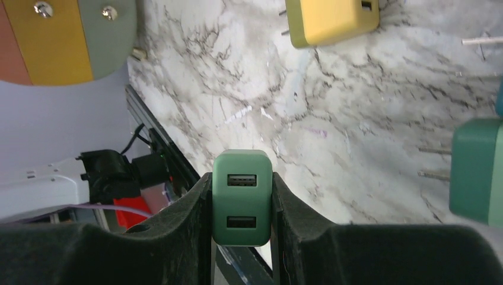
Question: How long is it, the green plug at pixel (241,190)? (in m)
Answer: 0.041

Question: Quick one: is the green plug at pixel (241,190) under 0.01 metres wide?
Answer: no

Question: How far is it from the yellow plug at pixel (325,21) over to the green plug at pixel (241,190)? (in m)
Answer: 0.100

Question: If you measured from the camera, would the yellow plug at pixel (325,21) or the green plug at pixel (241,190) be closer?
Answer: green plug

